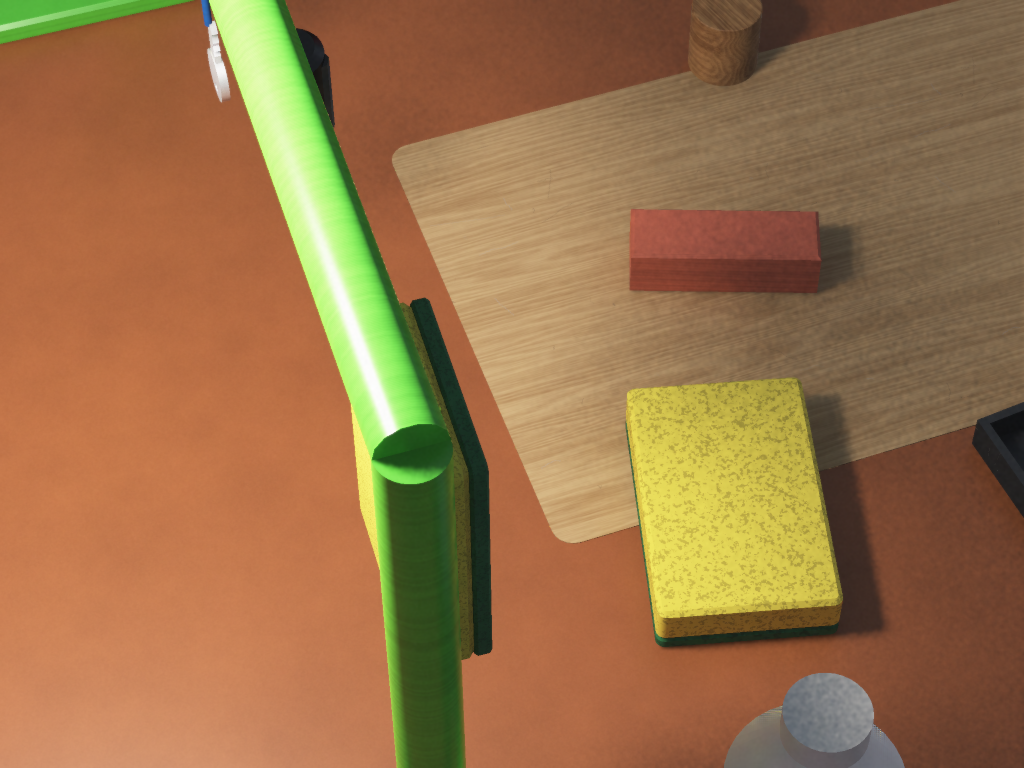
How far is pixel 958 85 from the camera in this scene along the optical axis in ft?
4.032

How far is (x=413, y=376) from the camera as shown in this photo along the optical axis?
74.3cm

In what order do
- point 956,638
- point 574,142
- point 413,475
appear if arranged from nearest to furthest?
point 413,475, point 956,638, point 574,142

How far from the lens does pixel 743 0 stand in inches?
47.70

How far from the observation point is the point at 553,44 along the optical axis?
1.248 metres

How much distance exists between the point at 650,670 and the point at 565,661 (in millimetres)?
34

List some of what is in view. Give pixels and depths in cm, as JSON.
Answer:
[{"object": "block", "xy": [724, 251], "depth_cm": 113.3}, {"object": "sponge", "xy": [731, 513], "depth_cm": 105.0}]

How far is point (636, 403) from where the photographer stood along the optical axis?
1.084 metres

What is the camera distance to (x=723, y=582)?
103.0 cm

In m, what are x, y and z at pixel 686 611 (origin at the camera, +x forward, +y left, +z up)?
(1.022, -0.069, -0.090)

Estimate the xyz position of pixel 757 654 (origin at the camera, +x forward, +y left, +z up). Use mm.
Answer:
(1039, -99, -109)

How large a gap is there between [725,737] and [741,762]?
0.141 metres

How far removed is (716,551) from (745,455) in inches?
1.96

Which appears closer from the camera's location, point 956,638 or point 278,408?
point 956,638

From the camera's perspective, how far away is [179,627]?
1048 mm

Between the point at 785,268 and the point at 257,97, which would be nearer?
the point at 257,97

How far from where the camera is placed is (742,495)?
1.055 m

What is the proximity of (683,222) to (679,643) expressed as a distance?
20.6 centimetres
